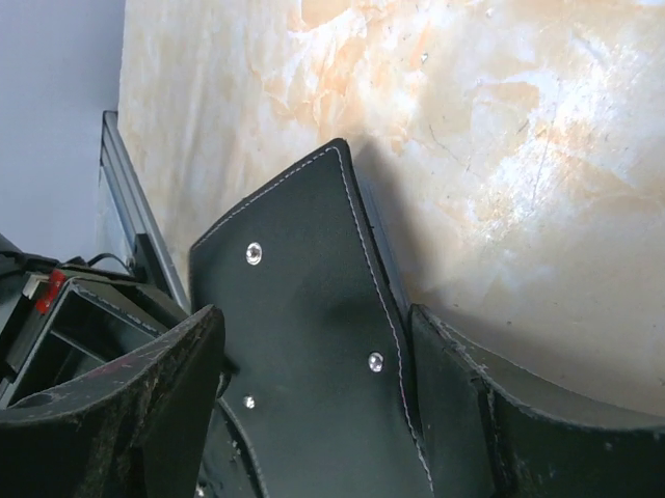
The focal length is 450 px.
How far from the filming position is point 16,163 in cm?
53.5

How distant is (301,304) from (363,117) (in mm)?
72

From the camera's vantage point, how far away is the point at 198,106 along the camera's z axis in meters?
0.30

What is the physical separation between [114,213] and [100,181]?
0.09 m

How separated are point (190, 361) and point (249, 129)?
0.16 metres

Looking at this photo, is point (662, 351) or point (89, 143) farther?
point (89, 143)

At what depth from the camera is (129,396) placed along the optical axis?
0.08 meters

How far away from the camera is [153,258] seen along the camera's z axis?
409 mm

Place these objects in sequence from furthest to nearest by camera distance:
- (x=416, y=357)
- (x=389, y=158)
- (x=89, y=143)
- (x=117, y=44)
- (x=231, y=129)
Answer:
(x=89, y=143) → (x=117, y=44) → (x=231, y=129) → (x=389, y=158) → (x=416, y=357)

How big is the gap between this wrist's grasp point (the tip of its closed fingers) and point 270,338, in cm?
3.7

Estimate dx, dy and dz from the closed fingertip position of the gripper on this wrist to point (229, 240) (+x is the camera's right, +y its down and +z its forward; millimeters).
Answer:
(-39, -25, 43)

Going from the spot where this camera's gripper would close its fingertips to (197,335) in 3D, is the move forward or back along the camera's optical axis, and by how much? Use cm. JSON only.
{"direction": "back", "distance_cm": 3.2}

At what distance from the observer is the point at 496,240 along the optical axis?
0.410 ft

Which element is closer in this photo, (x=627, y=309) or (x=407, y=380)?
(x=627, y=309)

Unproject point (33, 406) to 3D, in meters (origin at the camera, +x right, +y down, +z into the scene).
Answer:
(-0.048, 0.025, 0.071)

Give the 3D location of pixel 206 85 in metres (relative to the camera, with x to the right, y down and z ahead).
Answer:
(-0.080, -0.104, 0.285)

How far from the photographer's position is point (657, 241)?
9.4 centimetres

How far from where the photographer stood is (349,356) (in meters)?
0.15

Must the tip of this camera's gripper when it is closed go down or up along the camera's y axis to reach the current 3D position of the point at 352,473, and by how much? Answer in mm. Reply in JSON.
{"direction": "down", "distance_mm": 56}

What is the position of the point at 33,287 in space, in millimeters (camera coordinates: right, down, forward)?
(-129, 17, 191)

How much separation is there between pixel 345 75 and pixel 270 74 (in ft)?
0.20

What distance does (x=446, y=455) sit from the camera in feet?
0.34

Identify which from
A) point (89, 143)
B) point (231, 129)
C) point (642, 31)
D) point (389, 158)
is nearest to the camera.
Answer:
point (642, 31)

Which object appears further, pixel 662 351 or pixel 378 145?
pixel 378 145

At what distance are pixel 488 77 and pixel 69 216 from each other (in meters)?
0.64

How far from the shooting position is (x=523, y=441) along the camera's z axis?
65 mm

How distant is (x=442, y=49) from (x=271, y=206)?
0.267 feet
